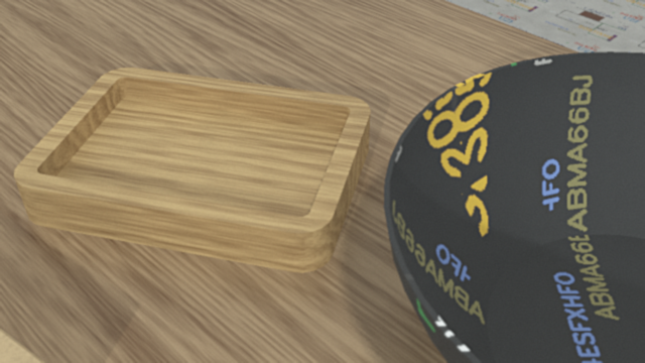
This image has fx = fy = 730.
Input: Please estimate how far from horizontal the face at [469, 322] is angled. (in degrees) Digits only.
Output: 47
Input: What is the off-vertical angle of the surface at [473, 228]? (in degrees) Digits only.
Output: 40
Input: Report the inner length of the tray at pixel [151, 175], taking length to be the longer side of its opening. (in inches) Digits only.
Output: 3.5
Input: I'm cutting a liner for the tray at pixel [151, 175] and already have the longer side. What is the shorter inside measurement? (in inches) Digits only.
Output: 2.4
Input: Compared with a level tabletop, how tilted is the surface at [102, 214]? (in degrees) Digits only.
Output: 90
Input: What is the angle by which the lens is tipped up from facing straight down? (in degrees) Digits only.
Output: 51
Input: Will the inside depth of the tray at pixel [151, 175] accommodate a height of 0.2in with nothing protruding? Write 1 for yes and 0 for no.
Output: 1
